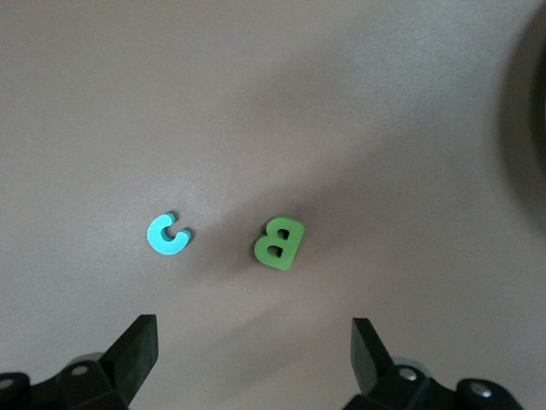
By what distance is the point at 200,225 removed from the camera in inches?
8.21

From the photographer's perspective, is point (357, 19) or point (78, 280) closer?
point (357, 19)

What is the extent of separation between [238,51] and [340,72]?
6.2cm

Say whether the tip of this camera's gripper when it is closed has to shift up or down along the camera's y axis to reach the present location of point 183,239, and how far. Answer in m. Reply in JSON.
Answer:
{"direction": "up", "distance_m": 0.043}

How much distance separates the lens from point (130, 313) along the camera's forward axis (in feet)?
0.710

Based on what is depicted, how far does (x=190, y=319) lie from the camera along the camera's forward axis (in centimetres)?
21.8

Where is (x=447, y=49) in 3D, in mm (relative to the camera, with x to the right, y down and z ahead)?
(102, -94, 195)

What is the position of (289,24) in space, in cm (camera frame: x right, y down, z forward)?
(0.8, -10.7, 19.2)

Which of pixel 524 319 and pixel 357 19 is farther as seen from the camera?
pixel 524 319

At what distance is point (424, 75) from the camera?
197 mm

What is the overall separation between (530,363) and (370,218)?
15.5 centimetres

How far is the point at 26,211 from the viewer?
205mm

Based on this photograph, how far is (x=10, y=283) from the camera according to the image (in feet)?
0.695

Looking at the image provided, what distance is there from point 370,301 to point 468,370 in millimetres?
88

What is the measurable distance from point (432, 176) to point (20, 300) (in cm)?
27.7

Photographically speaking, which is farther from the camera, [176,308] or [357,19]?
[176,308]

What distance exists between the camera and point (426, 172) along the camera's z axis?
8.11 inches

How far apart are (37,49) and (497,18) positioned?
27.0 cm

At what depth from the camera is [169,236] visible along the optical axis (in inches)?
8.22

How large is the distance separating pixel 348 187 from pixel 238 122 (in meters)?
0.078

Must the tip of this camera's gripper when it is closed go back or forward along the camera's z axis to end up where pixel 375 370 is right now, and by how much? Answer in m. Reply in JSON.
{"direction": "back", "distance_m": 0.050}

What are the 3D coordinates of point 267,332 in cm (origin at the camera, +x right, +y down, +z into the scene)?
(-0.5, 8.3, 22.0)

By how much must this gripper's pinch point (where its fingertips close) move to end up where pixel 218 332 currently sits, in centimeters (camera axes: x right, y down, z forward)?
(-2.8, 2.0, 5.5)

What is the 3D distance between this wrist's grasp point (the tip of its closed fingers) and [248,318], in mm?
56

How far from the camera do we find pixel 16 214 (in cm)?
20.5
